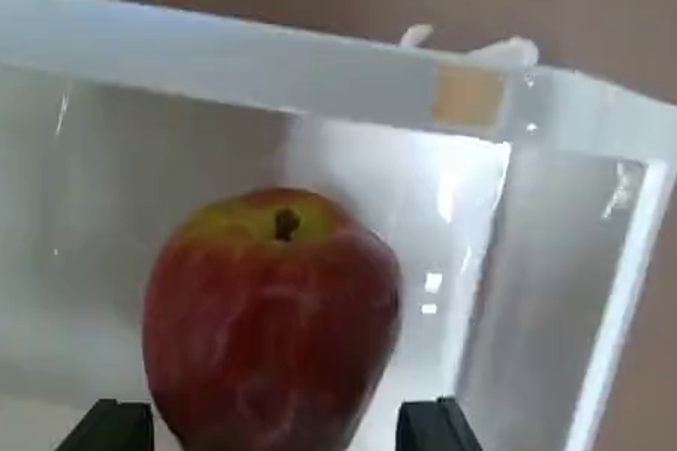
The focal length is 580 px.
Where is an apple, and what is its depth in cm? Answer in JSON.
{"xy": [270, 343], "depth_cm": 13.0}
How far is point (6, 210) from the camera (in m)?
0.204
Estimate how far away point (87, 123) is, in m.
0.195
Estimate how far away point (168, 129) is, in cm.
19.4
